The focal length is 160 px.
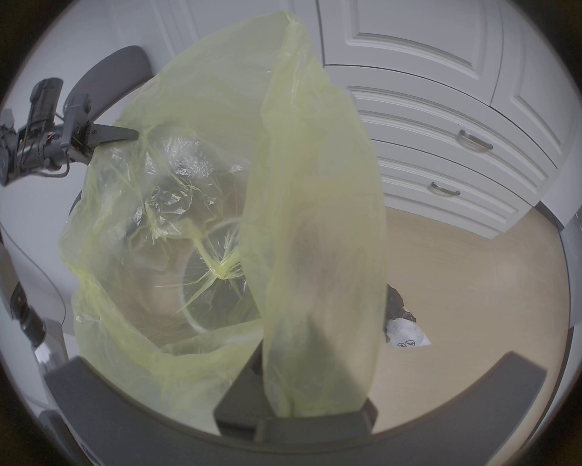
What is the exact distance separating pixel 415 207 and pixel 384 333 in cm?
44.9

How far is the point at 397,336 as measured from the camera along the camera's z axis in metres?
0.296

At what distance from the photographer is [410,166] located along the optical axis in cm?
36.4

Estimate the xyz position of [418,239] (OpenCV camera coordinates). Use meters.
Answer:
(0.457, 0.021, 0.461)

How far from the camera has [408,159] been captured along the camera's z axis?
1.147ft

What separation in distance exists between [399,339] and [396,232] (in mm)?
353

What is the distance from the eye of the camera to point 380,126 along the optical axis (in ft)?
1.024

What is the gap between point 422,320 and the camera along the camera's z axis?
334 millimetres

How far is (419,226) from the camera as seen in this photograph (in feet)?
1.593

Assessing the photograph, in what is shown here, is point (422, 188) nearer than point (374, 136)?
No

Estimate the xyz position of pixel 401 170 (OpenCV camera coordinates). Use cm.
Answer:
(33.2, -19.0, 38.8)

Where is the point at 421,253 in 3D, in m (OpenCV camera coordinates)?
(0.446, 0.065, 0.436)

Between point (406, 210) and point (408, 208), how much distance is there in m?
0.012

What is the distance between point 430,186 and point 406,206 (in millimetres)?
133

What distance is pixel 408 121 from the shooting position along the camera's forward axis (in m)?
0.268

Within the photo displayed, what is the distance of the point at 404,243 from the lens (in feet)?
1.529

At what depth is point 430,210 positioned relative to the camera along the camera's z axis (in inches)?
17.99

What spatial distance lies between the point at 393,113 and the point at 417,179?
0.719 feet

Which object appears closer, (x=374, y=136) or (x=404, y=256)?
(x=374, y=136)

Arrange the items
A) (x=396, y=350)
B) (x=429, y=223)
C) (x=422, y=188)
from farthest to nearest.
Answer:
1. (x=429, y=223)
2. (x=422, y=188)
3. (x=396, y=350)

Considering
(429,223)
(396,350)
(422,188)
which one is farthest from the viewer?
(429,223)

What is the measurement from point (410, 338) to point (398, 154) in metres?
0.476

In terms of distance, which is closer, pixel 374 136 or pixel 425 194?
pixel 374 136
